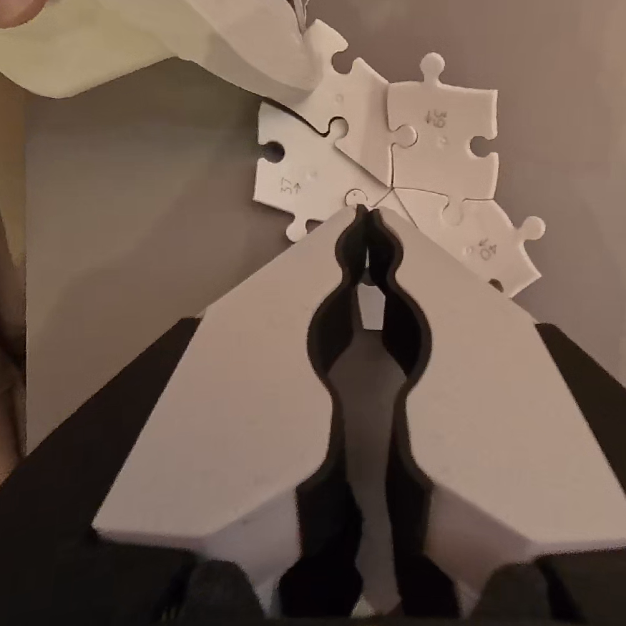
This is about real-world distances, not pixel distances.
How far is pixel (255, 237) located from pixel (570, 360)? Answer in a sentence. Answer: Pixel (255, 237) and pixel (570, 360) are 99 mm apart.
what depth is pixel (434, 209) at
Answer in a sentence. Answer: The camera is separated from pixel (434, 209) by 148 mm.
Please determine whether pixel (354, 169) is closer to the camera than pixel (345, 268). (Y/N) Answer: N
